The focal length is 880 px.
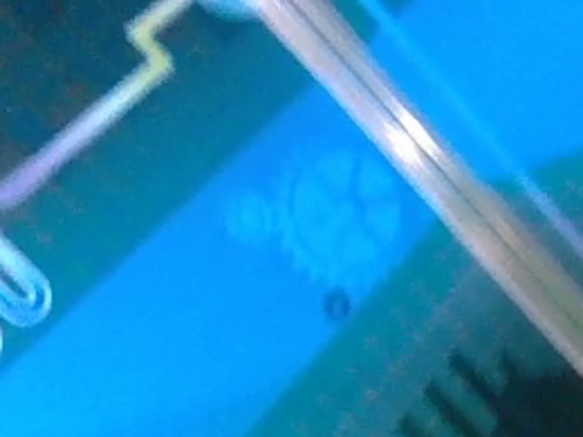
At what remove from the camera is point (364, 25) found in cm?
84.5

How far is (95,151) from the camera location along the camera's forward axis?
803 millimetres

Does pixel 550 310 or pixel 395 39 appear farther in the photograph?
pixel 550 310

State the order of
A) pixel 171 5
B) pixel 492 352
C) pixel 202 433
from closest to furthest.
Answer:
1. pixel 202 433
2. pixel 171 5
3. pixel 492 352

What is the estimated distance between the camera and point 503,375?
0.902m

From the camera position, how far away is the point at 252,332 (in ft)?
2.704

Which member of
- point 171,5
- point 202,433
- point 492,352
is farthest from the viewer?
point 492,352

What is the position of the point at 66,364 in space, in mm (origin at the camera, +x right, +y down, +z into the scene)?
(-189, 124, 769)

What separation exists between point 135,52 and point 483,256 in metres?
0.403

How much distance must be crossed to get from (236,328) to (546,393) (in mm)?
346

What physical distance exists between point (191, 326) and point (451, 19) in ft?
1.172

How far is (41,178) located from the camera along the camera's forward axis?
785 millimetres

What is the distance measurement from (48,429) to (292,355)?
22.2 cm

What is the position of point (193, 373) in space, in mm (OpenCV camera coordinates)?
(-85, 139, 801)

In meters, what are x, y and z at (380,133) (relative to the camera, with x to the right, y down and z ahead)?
(0.091, -0.086, 0.887)

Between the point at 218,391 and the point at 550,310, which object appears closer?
the point at 218,391

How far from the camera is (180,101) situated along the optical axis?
836mm

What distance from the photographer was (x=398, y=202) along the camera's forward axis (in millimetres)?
894

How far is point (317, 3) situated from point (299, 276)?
267mm

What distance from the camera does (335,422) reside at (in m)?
0.836

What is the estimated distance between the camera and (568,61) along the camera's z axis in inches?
26.92

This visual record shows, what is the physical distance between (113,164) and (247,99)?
0.472ft
